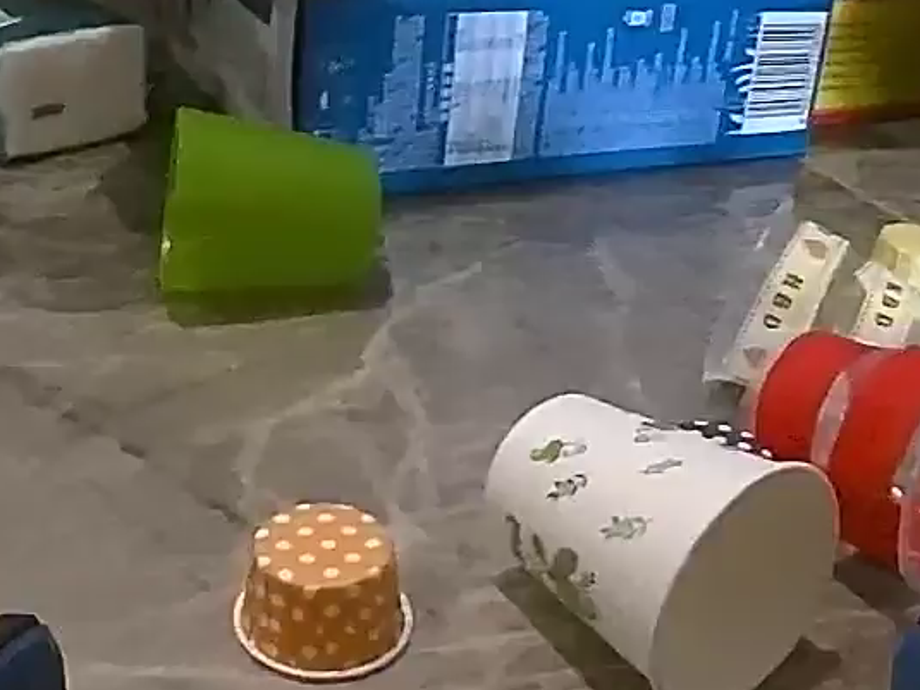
<question>Can you estimate how wide the orange dotted cup @ [317, 606] actually is, in centimetres? Digits only.</question>
<answer>4.2</answer>
<question>Which is the more distant of the green cup @ [269, 210] and the orange dotted cup @ [317, 606]?</question>
<answer>green cup</answer>
<question>Find the real distance, not the image one, between the green cup @ [269, 210] and the orange dotted cup @ [317, 606]. [centimetres] Digits only.</question>
<answer>20.1</answer>
